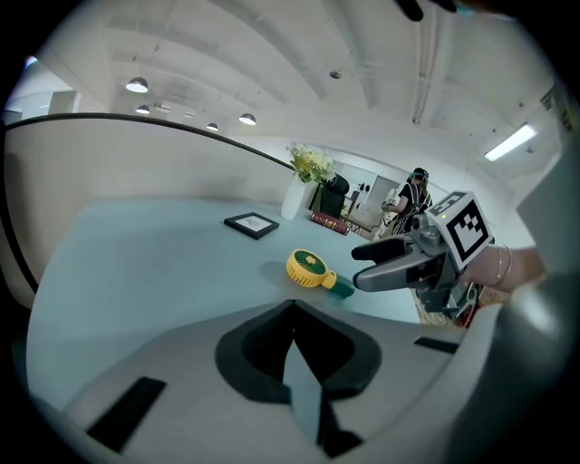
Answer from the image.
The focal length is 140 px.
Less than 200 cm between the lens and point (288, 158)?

no

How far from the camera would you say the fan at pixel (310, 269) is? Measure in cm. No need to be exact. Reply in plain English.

From where the picture was taken, the fan at pixel (310, 269) is about 23 cm away.

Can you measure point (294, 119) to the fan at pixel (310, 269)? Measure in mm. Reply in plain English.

A string stretched from point (294, 119) to the fan at pixel (310, 269) would measure 4747 mm.

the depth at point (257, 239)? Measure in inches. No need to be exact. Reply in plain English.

From the viewpoint of this photo, point (257, 239) is 13 in away.

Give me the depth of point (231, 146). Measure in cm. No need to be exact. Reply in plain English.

Point (231, 146) appears at a camera distance of 48 cm.

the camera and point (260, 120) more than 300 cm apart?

yes

